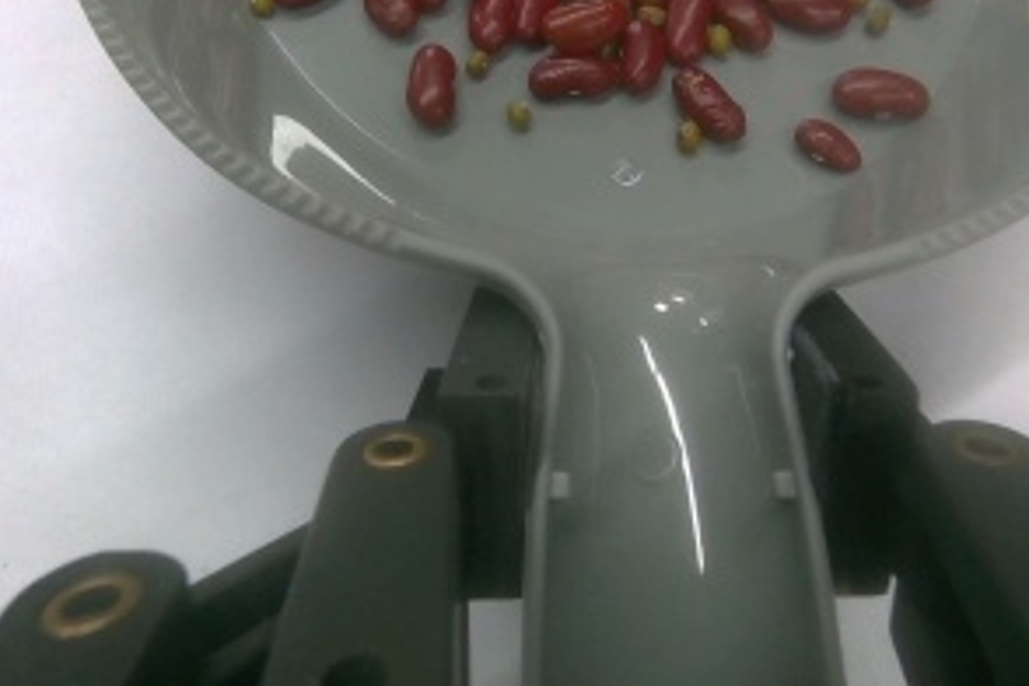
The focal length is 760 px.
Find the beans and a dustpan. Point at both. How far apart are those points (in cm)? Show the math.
Beans: pixel (603, 19), depth ≈ 12.4 cm
Dustpan: pixel (621, 218), depth ≈ 11.3 cm
Offset across the image ≈ 3.4 cm
Depth offset = 12.4 − 11.3 = 1.1 cm
Straight-line distance = √(offset across the image² + depth offset²) = √(3.4² + 1.1²) = 3.6 cm
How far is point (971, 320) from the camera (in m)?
0.15
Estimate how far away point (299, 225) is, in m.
0.15
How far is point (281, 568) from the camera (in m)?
0.07
